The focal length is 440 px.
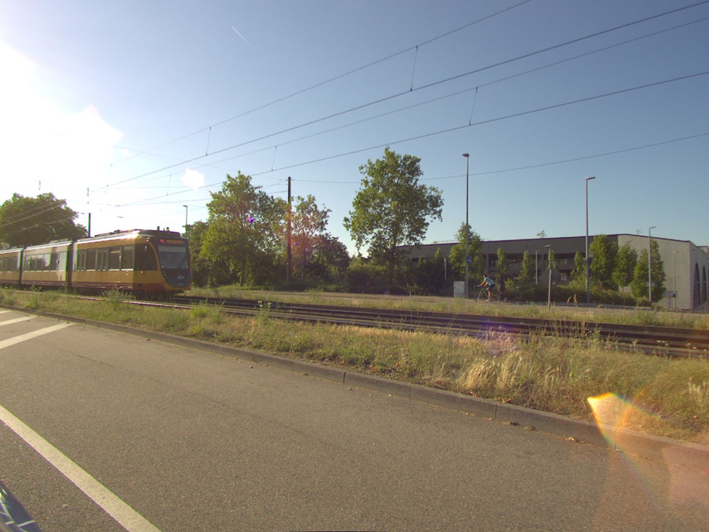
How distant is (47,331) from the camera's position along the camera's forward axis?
11180mm

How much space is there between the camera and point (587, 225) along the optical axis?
1269 inches

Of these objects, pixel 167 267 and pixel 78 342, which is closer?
pixel 78 342

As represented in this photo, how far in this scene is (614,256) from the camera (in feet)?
123

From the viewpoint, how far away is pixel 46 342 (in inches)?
362

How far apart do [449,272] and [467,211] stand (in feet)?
16.6

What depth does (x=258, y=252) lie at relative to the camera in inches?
2043

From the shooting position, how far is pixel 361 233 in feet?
114

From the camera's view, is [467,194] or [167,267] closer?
[167,267]

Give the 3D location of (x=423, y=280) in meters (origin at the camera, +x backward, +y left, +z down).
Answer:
(-34.40, -5.31, 1.09)

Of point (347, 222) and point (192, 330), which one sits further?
point (347, 222)

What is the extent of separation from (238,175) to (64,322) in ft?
134

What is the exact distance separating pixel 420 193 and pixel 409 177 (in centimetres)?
151

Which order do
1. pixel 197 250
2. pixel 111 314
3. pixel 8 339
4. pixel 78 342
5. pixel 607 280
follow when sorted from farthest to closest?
pixel 607 280, pixel 197 250, pixel 111 314, pixel 8 339, pixel 78 342

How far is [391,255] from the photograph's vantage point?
1437 inches

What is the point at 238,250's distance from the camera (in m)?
49.8

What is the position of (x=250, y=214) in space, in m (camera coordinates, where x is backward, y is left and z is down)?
(-53.22, 12.69, -6.05)

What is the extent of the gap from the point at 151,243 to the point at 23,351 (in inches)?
589

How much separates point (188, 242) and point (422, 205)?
1793 cm

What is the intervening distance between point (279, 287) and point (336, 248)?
9296 millimetres

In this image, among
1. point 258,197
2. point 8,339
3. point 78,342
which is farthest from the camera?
point 258,197

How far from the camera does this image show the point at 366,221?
35117 millimetres

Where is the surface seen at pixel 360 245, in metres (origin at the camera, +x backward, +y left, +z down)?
(-37.13, -0.45, -1.67)
